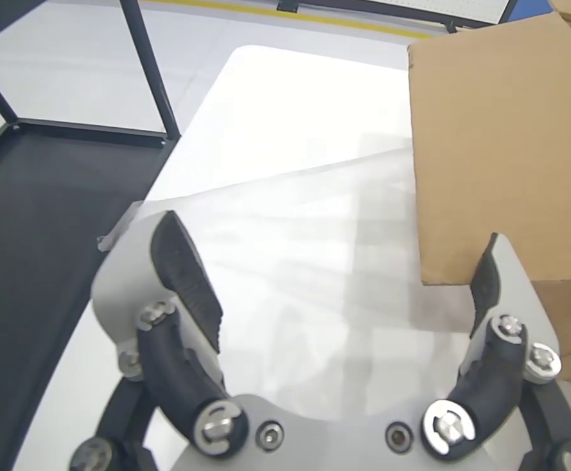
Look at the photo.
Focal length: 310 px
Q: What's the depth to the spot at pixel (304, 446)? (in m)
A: About 0.059 m from the camera.
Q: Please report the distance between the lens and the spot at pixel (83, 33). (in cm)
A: The depth is 177.7 cm.
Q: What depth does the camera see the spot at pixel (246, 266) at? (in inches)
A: Roughly 10.1 in from the viewpoint.
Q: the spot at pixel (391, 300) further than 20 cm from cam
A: yes
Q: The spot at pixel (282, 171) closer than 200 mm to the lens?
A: no
